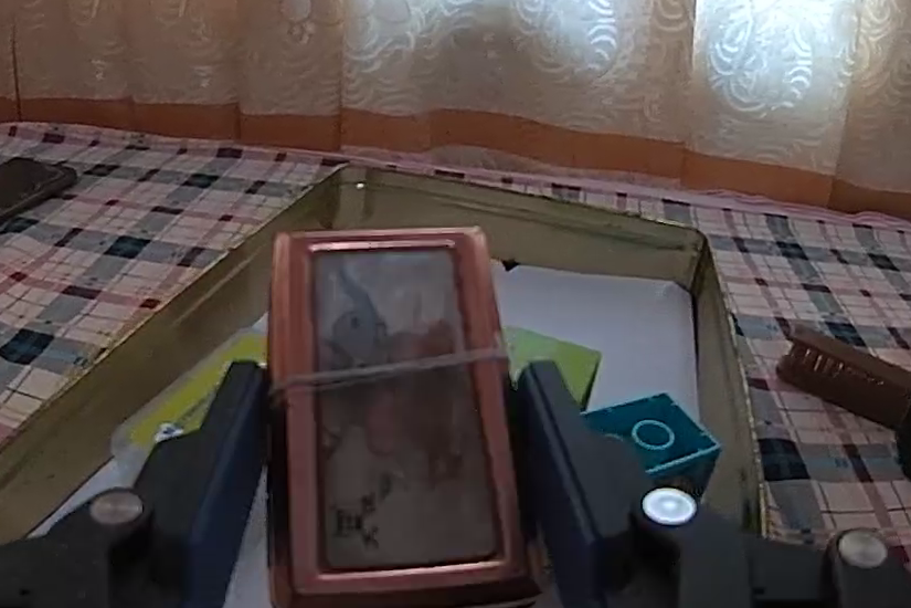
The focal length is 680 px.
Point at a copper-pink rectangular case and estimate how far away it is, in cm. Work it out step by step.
Pixel: (395, 426)
Edge pixels: (270, 435), (507, 413)
Size in pixels = sqrt((507 - 270)**2 + (435 - 413)**2) = 238 px
True size ~ 4.0 cm
Depth = focal length * true size / size in pixels = 680 * 4.0 / 238 = 11.4 cm
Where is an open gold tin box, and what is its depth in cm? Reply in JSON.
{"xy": [719, 336], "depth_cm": 24.6}
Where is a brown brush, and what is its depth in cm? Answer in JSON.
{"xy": [840, 369], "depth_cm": 25.6}
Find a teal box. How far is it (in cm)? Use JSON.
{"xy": [653, 434], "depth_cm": 18.6}
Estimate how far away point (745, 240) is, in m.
0.42
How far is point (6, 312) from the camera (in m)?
0.29
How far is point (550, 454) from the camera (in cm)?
9.4
